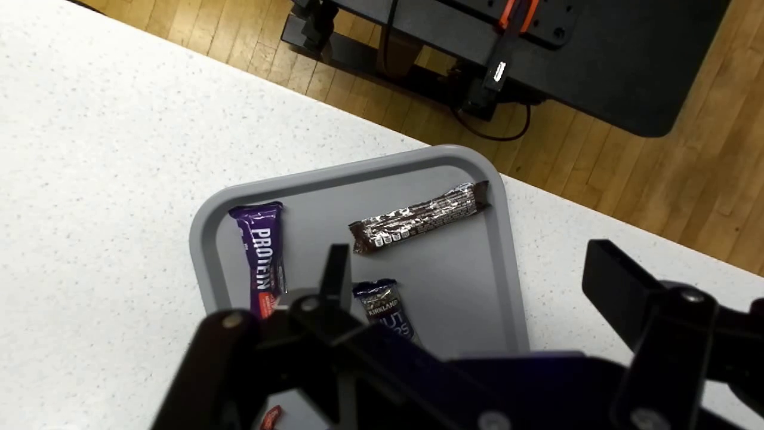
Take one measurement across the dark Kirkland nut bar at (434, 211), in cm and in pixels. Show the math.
Actual size ≈ 13.2 cm
Edge pixels: (355, 240), (486, 193)
Apparent size = √((486 - 355)² + (240 - 193)²) = 139 px
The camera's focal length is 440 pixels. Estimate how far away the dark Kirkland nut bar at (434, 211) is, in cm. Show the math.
Distance from the camera = focal length · actual size / apparent size = 440 · 13.2 / 139 = 41.8 cm
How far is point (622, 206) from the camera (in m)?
1.34
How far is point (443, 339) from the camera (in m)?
0.45
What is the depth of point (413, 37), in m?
0.45
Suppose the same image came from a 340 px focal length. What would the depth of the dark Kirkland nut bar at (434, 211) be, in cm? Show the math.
Distance from the camera = focal length · actual size / apparent size = 340 · 13.2 / 139 = 32.3 cm
